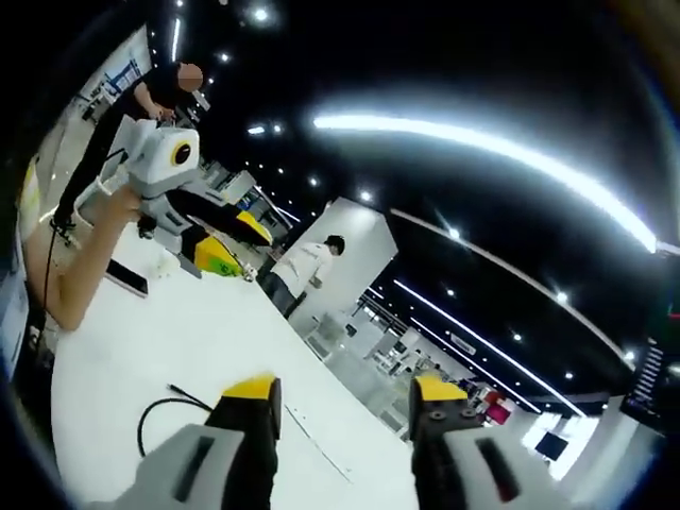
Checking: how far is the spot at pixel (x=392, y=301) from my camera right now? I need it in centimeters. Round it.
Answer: About 585 cm.
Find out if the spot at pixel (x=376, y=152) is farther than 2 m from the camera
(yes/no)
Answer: Yes.
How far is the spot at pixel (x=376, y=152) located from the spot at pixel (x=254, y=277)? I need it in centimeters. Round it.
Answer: About 233 cm.
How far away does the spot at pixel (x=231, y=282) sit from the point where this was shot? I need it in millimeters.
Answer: About 1142 mm.
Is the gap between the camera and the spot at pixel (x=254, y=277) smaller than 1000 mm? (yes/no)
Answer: No.
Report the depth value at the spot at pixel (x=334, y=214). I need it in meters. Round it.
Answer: About 3.76 m.
